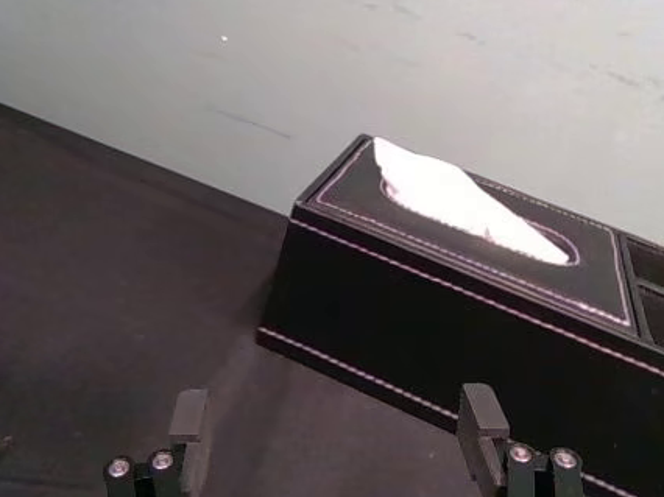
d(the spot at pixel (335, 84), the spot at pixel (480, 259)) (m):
0.43
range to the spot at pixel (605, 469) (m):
0.32
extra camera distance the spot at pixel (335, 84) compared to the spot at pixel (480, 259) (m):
0.38
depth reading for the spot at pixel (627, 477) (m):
0.31
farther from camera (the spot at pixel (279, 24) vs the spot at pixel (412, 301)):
spot at pixel (279, 24)
